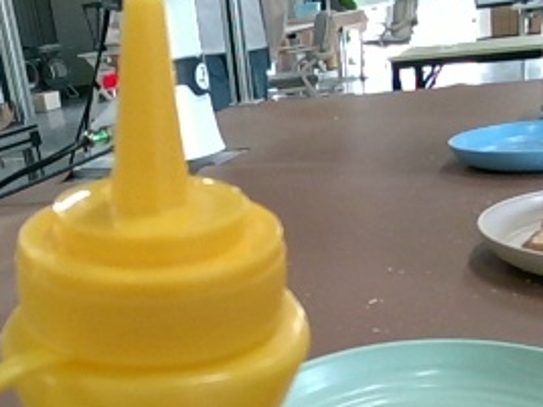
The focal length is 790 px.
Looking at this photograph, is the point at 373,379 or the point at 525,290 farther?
the point at 525,290

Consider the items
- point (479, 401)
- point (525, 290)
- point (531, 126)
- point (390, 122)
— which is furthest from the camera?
point (390, 122)

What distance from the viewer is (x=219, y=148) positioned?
1177 mm

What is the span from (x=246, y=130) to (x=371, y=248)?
76.3 cm

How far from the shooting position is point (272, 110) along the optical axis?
164.1cm

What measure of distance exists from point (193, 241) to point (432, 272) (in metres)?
0.514

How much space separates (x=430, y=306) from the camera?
0.528 metres

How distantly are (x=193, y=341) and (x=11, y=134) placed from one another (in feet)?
6.678

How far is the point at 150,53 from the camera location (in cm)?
9.9

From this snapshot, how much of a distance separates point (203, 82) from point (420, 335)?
0.727 m

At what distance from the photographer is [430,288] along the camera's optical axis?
56.2 cm

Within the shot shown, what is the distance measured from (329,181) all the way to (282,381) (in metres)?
0.840

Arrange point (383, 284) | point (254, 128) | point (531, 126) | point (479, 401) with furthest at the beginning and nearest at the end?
1. point (254, 128)
2. point (531, 126)
3. point (383, 284)
4. point (479, 401)

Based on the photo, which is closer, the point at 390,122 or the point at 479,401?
the point at 479,401

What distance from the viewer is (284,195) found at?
89.7 cm

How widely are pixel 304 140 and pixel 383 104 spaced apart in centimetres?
36.5

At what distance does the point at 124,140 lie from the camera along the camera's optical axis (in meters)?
0.102

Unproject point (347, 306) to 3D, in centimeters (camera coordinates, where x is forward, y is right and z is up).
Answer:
(54.3, 5.2, -7.2)

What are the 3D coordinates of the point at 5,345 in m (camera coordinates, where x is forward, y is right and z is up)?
(0.104, -0.036, -0.019)

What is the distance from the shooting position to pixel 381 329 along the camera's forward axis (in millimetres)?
501

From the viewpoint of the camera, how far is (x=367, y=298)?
55.7 centimetres

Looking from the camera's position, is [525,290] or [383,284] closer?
[525,290]

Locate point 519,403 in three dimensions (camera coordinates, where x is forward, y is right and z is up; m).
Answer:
(0.371, 0.118, -0.096)
